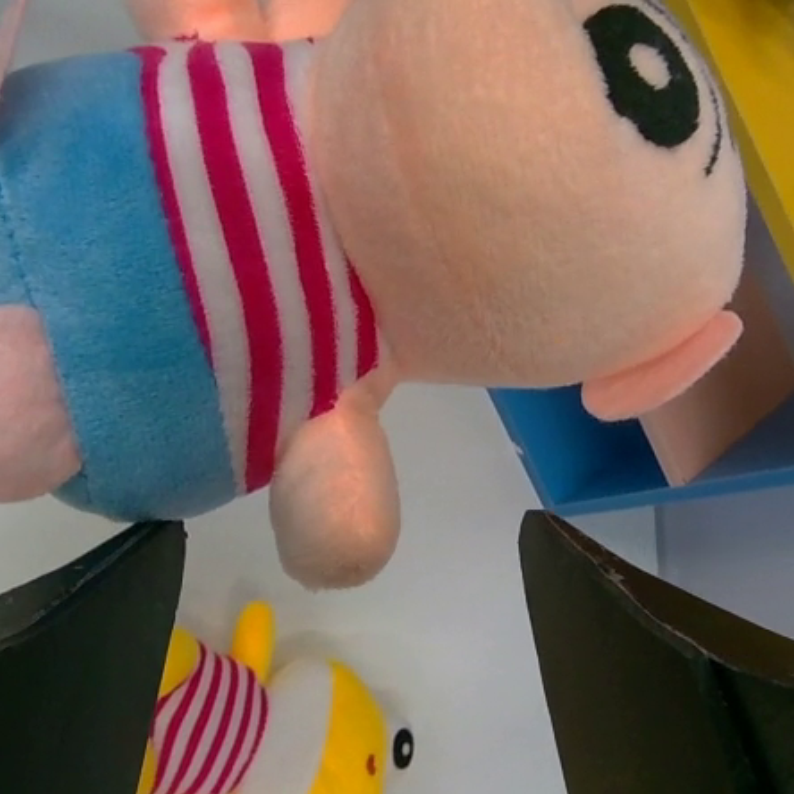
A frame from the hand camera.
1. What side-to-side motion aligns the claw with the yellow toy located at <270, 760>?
Left: 4.9 centimetres
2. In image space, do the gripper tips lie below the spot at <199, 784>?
No
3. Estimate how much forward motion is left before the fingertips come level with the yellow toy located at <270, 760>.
2.8 centimetres
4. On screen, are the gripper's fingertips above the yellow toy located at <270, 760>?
Yes
